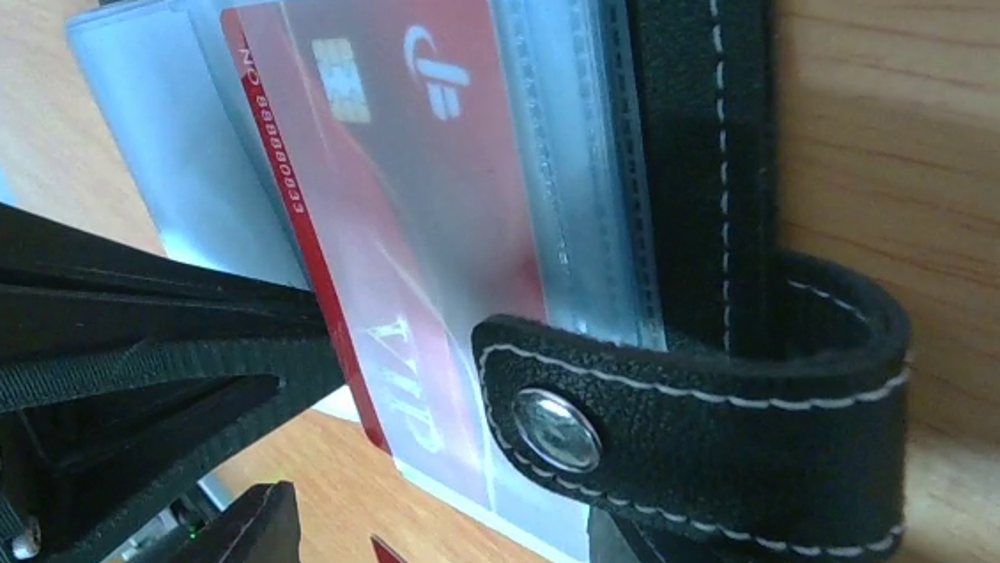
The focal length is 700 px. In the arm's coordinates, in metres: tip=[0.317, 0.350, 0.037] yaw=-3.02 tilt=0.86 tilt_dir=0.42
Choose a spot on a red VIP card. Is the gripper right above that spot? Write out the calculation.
Red VIP card: pixel (376, 87)
Where the gripper would land: (515, 462)
Gap right in the image ≈ -0.024 m
Gap up in the image ≈ 0.051 m
Image right, in the arm's axes = (cos(yaw), sin(yaw)) = (cos(-3.02), sin(-3.02)) = (-0.993, -0.121)
Image up, in the arm's axes = (-sin(yaw), cos(yaw)) = (0.121, -0.993)
Move = gap right × image right + gap up × image up = -0.024 × (-0.993, -0.121) + 0.051 × (0.121, -0.993) = (0.030, -0.048) m
Target = tip + move = (0.317, 0.350) + (0.030, -0.048) = (0.347, 0.302) m
Length of the move = √(0.030² + (-0.048)²) = 0.057 m
Lined up (within 0.02 m)? 0.057 ≥ 0.02, so no
